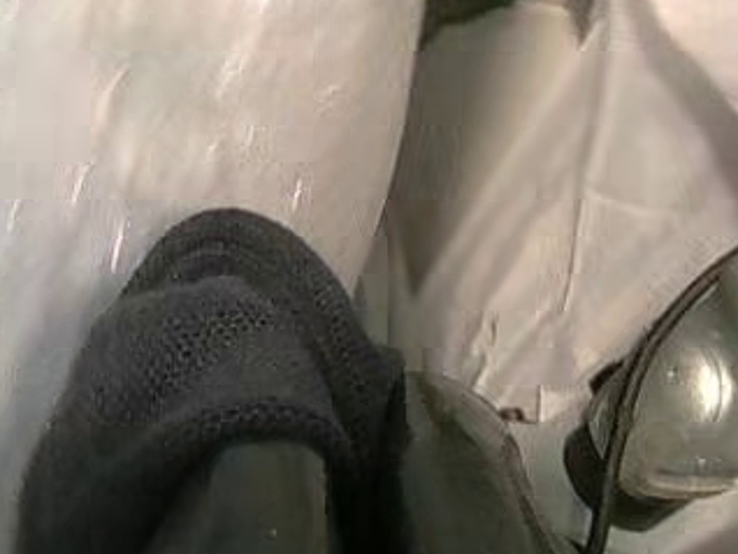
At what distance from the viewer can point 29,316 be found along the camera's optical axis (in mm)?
91

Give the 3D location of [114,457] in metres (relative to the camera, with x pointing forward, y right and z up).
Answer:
(0.077, -0.021, -0.015)

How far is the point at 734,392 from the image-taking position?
11.73 inches

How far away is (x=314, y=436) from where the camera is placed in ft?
0.244

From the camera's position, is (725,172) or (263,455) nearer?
(263,455)

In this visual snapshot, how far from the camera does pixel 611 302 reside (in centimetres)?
50.3

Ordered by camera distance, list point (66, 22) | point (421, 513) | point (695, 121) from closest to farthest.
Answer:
point (421, 513) < point (66, 22) < point (695, 121)

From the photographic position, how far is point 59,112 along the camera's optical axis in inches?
3.64

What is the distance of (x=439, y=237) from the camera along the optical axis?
609 mm

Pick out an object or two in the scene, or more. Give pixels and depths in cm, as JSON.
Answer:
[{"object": "dark knitted cloth", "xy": [196, 381], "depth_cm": 7.8}]

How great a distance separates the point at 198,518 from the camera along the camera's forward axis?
0.067 m

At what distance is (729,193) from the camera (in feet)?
1.455

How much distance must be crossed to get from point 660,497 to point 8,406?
10.58 inches

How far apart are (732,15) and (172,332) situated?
0.369 meters

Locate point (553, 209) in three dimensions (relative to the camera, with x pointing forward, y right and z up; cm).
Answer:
(51.1, 9.4, 3.5)

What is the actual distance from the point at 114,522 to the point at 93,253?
34mm

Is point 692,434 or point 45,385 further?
point 692,434
